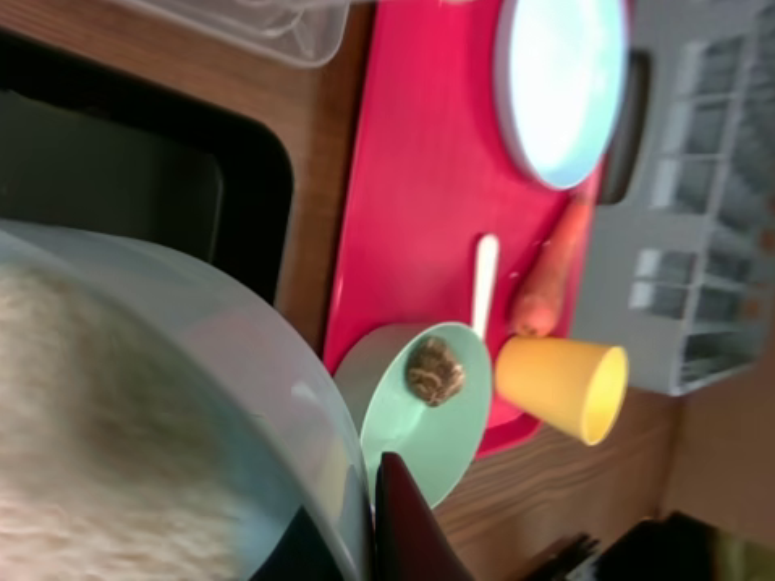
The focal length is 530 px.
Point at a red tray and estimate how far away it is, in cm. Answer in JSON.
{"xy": [439, 191], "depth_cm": 34.0}
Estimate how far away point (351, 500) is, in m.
0.075
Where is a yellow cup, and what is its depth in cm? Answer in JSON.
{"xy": [560, 377], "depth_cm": 38.4}
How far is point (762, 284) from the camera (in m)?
0.791
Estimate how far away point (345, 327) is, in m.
0.305
